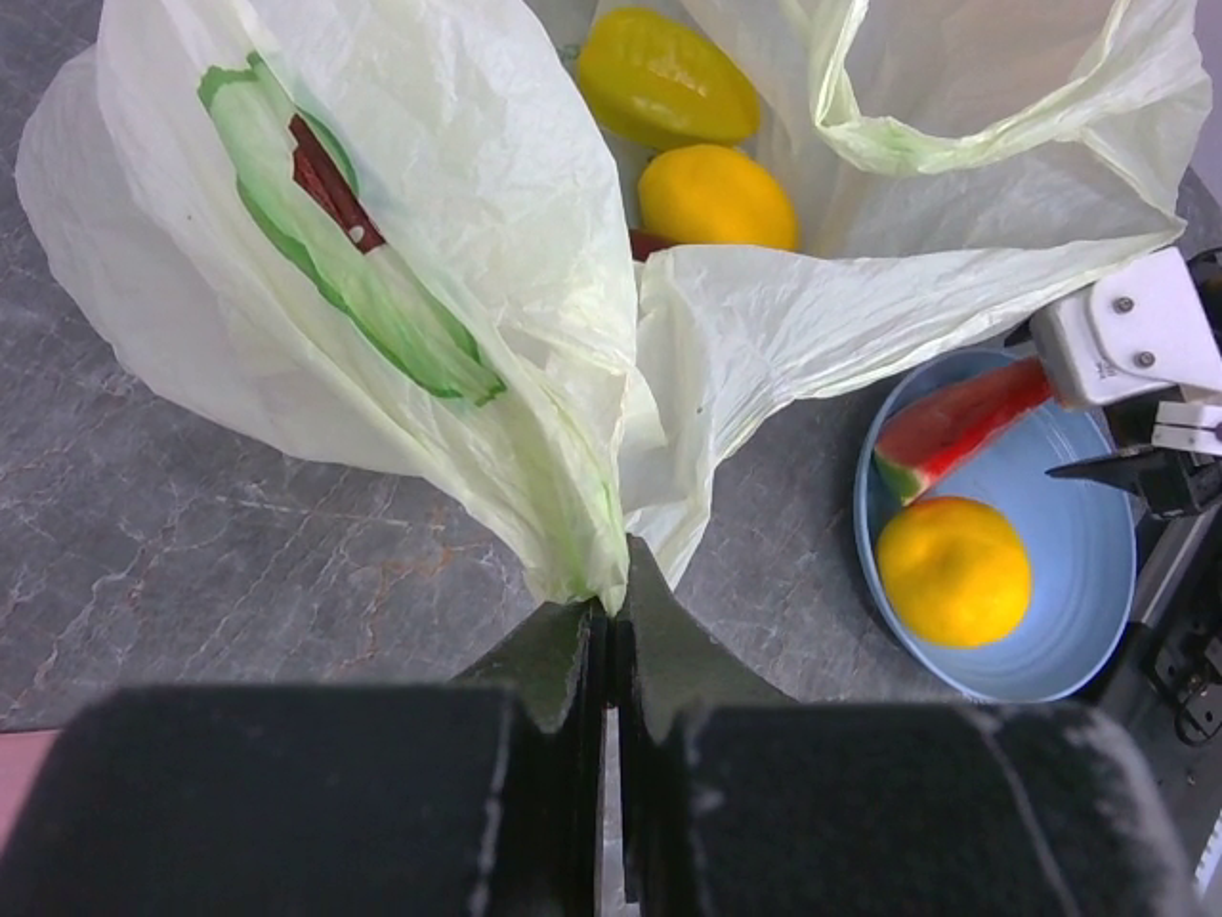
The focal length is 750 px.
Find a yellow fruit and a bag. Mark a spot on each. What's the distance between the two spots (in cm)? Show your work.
Yellow fruit: at (951, 558), depth ~ 35.7 cm
Bag: at (333, 218), depth ~ 11.1 cm
Difference across the image ~ 21.8 cm
Depth difference = 35.7 - 11.1 = 24.6 cm
Straight-line distance = sqrt(difference across the image**2 + depth difference**2) = sqrt(21.8**2 + 24.6**2) = 32.9 cm
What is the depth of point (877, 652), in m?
0.401
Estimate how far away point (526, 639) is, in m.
0.095
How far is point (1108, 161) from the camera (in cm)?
24.6
